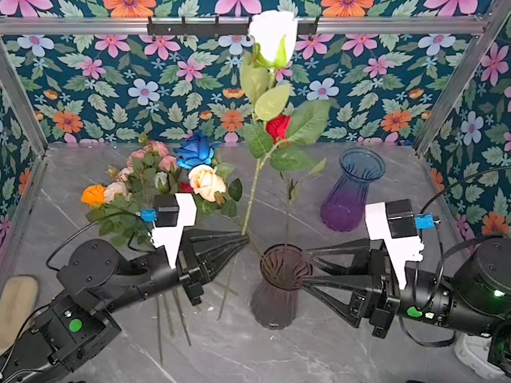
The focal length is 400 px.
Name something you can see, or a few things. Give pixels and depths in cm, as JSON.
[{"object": "blue artificial flower", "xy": [198, 150], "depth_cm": 61.1}, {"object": "orange yellow artificial rose", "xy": [94, 195], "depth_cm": 105.0}, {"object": "dark pink ribbed glass vase", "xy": [285, 266], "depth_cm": 77.8}]
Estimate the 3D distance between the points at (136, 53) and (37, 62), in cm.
26.4
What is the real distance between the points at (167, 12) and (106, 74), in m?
0.249
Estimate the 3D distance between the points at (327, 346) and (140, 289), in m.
0.533
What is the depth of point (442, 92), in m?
1.108
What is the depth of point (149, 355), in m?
0.841
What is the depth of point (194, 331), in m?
0.876
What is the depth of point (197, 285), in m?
0.487
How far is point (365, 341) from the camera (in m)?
0.863
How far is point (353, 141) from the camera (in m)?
1.255
